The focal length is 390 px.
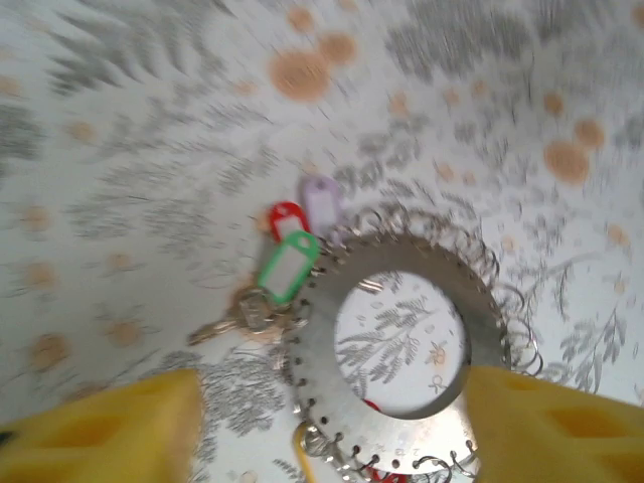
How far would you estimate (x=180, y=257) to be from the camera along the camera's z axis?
0.236 meters

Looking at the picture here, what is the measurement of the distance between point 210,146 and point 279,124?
0.050 meters

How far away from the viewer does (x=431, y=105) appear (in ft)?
1.003

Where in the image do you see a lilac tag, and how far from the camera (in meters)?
[319, 199], 0.263 meters

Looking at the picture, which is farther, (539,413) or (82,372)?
(82,372)

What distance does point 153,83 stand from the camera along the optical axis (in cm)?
27.0

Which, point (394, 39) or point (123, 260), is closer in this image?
point (123, 260)

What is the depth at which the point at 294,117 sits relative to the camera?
28.1cm

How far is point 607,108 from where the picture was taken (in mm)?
338

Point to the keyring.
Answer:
[327,353]

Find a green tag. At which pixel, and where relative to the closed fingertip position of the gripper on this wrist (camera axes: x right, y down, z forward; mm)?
(286, 267), offset (-25, -19, 141)

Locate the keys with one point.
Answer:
[240,315]

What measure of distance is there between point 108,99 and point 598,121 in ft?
1.265

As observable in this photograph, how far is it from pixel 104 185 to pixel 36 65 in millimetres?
102

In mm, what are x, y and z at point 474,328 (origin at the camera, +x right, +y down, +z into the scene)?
(96, 56, 252)

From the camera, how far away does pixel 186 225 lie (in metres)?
0.242

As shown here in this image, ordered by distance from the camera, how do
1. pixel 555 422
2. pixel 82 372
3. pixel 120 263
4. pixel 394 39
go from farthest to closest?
pixel 394 39 > pixel 120 263 > pixel 82 372 > pixel 555 422

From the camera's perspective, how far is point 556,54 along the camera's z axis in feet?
1.144

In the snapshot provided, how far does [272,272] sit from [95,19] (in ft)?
0.743

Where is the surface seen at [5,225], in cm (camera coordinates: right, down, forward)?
(-18.5, -0.9, 22.4)

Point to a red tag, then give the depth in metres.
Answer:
[285,217], 0.253 metres

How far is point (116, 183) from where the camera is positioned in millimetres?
243
